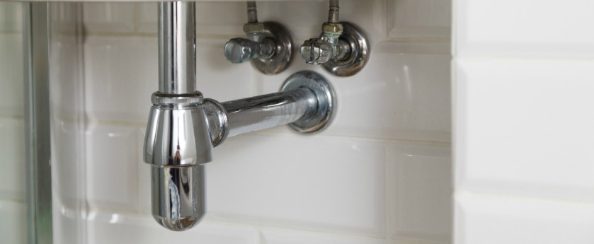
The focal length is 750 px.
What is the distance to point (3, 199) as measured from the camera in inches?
32.4

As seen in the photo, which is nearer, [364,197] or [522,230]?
[522,230]

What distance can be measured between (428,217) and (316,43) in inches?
8.5

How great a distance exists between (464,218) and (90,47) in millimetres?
553

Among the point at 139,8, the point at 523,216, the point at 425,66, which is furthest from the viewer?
the point at 139,8

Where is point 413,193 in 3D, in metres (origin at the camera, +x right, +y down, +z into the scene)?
(0.12, 0.07, 0.75)

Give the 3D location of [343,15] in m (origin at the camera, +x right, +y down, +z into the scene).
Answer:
(0.05, -0.11, 0.76)

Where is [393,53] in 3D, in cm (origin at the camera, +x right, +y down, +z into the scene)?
(9, -7, 74)

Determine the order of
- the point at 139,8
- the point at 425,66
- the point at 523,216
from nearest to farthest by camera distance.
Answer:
the point at 523,216
the point at 425,66
the point at 139,8

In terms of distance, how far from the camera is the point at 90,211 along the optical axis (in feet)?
3.07

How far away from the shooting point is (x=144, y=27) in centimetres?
86

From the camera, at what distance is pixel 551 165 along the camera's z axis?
490mm

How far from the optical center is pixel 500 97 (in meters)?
0.50

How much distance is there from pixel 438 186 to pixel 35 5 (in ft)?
1.60

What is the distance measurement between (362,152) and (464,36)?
0.95 feet

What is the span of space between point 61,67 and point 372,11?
38 centimetres

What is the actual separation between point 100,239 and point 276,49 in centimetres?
35

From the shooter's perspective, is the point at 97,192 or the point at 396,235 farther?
the point at 97,192

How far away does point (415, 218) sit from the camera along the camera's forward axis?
76 cm

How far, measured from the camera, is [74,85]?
0.90m

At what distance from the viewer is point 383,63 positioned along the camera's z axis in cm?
75

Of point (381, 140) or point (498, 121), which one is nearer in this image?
point (498, 121)

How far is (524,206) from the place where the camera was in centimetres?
50
